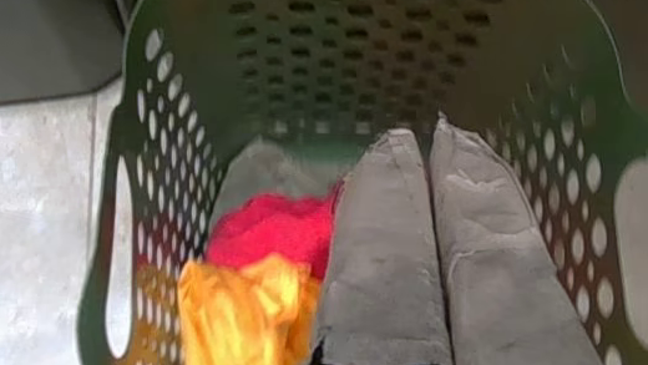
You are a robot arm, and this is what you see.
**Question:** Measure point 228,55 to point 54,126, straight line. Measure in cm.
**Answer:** 25.8 centimetres

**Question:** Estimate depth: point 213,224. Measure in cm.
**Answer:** 69.4 centimetres

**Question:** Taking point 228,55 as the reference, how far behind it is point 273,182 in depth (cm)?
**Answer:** 14.5 centimetres

